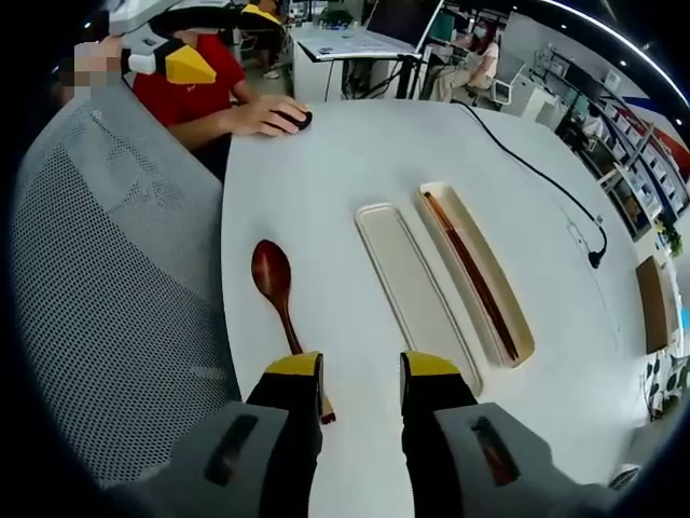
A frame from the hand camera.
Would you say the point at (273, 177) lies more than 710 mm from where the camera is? No
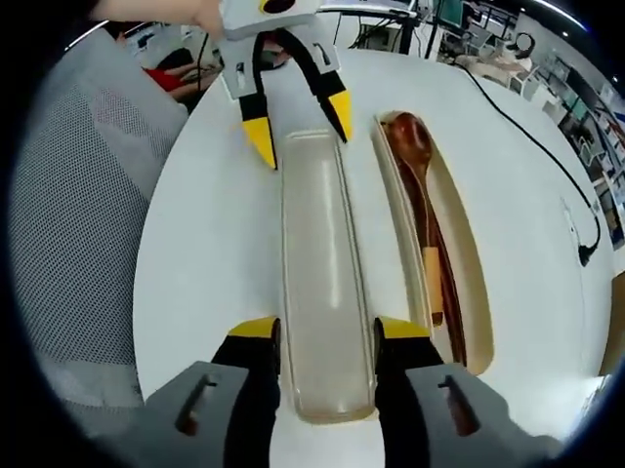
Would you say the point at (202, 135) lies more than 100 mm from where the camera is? Yes
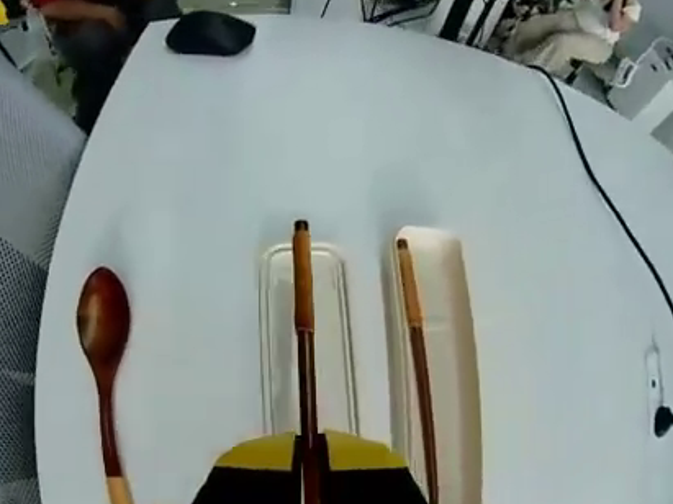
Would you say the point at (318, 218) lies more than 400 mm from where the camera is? No
